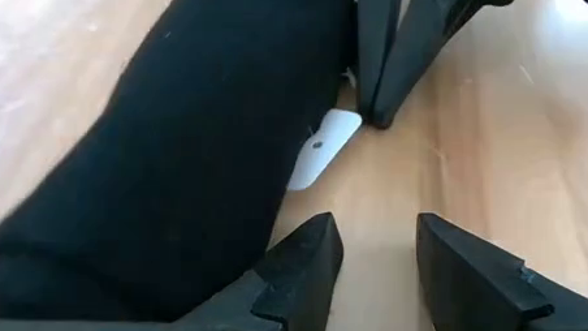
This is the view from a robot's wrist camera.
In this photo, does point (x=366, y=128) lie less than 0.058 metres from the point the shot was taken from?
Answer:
no
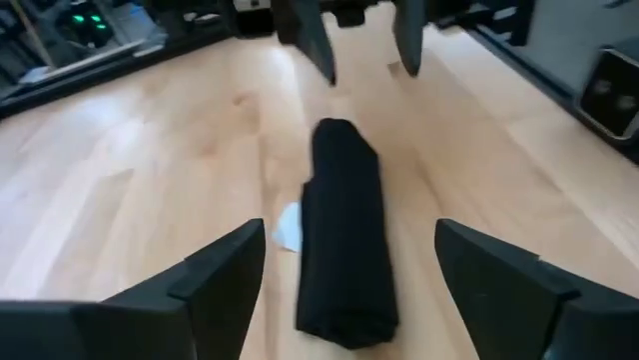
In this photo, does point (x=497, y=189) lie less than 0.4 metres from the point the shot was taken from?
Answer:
yes
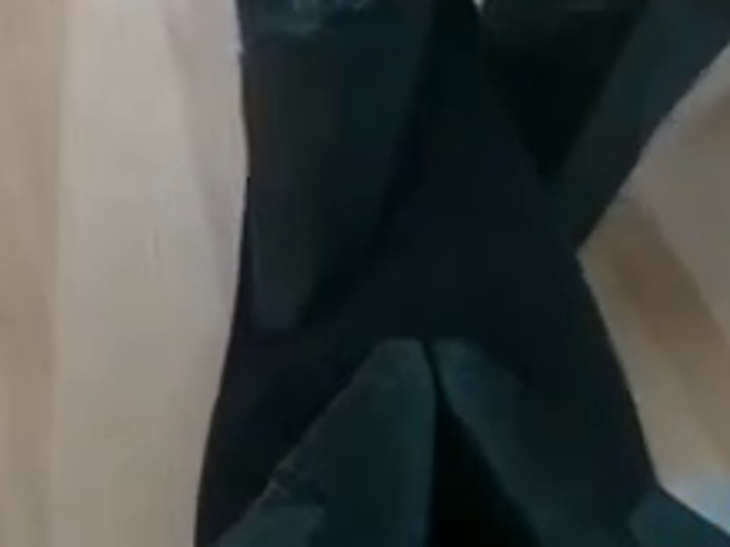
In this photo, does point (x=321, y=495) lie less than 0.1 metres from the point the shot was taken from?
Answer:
yes
